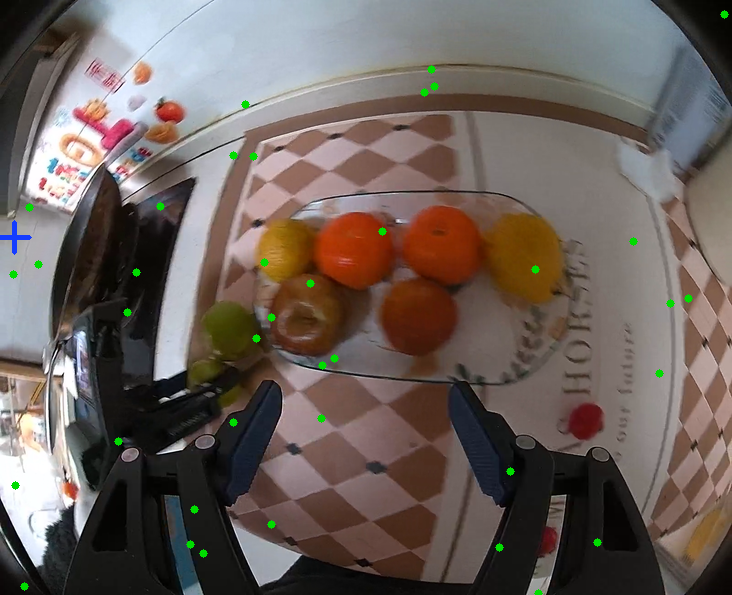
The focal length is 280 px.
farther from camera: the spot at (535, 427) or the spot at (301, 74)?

the spot at (301, 74)

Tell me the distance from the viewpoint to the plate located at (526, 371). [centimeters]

roughly 18 cm

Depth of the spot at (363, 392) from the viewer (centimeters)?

roughly 24 cm

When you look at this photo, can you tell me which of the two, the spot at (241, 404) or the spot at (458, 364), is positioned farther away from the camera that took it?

the spot at (241, 404)

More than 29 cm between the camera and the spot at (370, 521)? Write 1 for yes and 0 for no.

0

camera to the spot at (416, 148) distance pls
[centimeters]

roughly 27 cm

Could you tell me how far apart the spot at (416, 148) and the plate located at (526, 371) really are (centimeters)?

roughly 25 cm

